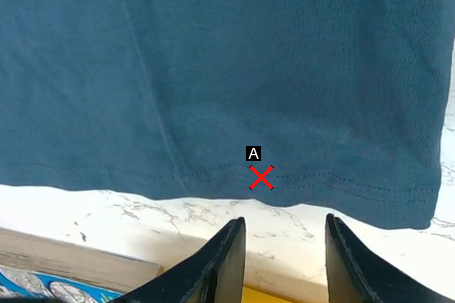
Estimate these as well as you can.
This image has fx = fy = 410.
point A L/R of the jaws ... left
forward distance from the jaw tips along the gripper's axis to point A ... 0.053 m
